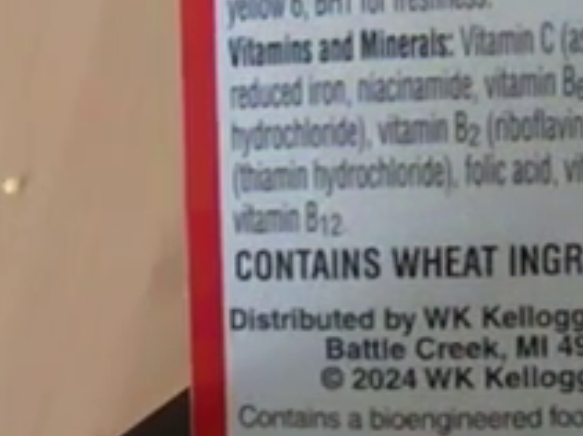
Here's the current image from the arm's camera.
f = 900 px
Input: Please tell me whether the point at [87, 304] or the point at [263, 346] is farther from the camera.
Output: Comparing the point at [87, 304] with the point at [263, 346], the object at greater depth is the point at [87, 304].
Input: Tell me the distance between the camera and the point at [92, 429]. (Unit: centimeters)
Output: The camera sees the point at [92, 429] at a depth of 17.0cm.
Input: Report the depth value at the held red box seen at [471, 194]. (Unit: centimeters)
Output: From the viewpoint of this photo, the held red box seen at [471, 194] is 6.5cm away.
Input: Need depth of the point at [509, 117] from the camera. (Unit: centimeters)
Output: The depth at the point at [509, 117] is 6.5cm.
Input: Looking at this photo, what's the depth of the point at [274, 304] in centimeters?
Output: The point at [274, 304] sits 6.7cm from the camera.
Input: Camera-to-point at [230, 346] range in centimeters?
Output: By my estimate, the point at [230, 346] is 6.7cm from the camera.
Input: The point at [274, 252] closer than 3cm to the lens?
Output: Nope.
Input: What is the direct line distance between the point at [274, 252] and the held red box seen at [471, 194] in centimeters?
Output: The point at [274, 252] and the held red box seen at [471, 194] are 1.5cm apart.
